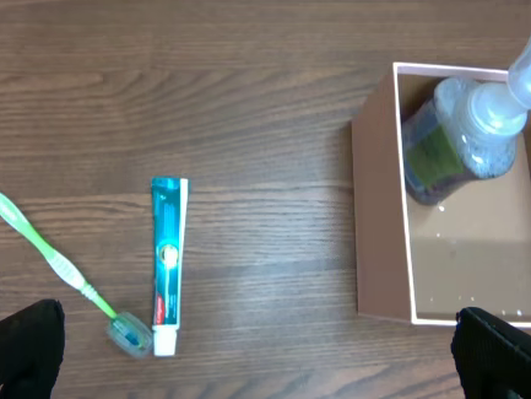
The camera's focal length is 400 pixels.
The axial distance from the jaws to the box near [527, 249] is 23.7 cm.
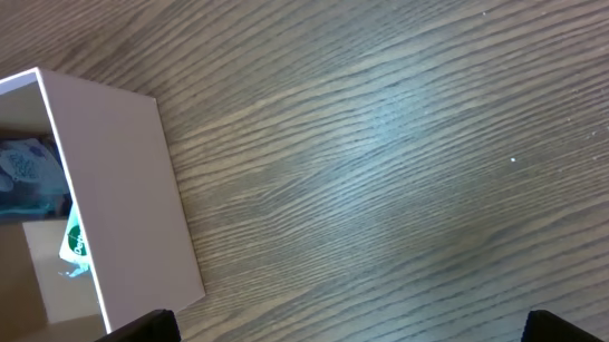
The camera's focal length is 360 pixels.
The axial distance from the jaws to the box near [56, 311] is 21.0 cm.
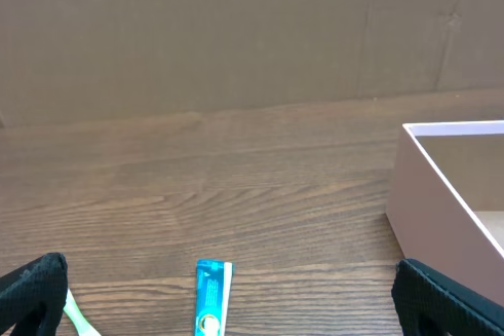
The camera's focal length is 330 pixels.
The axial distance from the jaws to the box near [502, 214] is 19.9 cm.
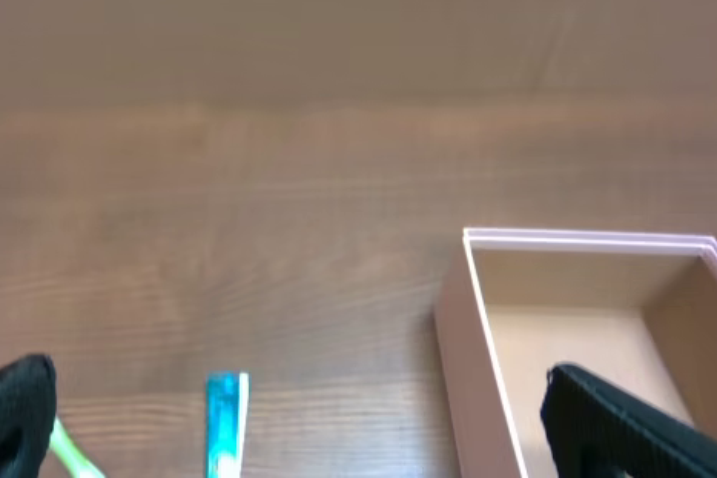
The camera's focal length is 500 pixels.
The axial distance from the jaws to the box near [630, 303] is 27.6 cm.
